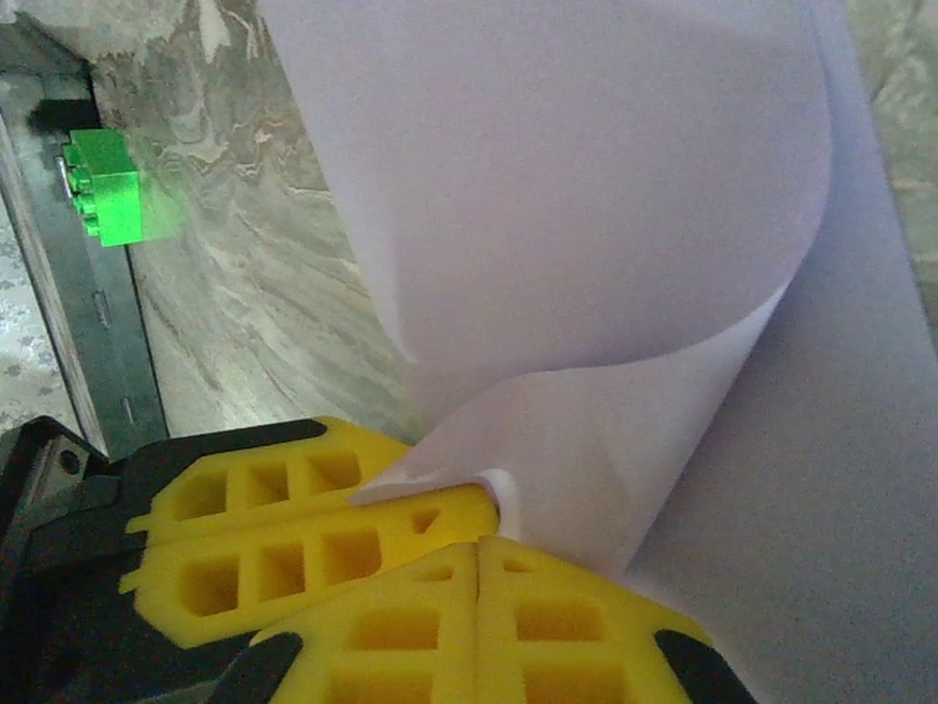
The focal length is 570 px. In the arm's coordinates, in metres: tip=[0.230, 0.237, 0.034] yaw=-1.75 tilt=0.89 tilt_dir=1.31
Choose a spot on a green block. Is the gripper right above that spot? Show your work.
Green block: pixel (103, 172)
Spot straight below the gripper: (543, 529)
Offset right in the image ≈ -0.267 m
Offset up in the image ≈ 0.052 m
Image right, in the arm's axes = (cos(yaw), sin(yaw)) = (cos(-1.75), sin(-1.75)) = (-0.178, -0.984)
Image up, in the arm's axes = (-sin(yaw), cos(yaw)) = (0.984, -0.178)
Move = offset right × image right + offset up × image up = -0.267 × (-0.178, -0.984) + 0.052 × (0.984, -0.178) = (0.099, 0.253) m
Goal = tip + move = (0.230, 0.237) + (0.099, 0.253) = (0.329, 0.490) m
Length of the move = √(0.099² + 0.253²) = 0.272 m
Lined up (within 0.02 m)? 0.272 ≥ 0.02, so no
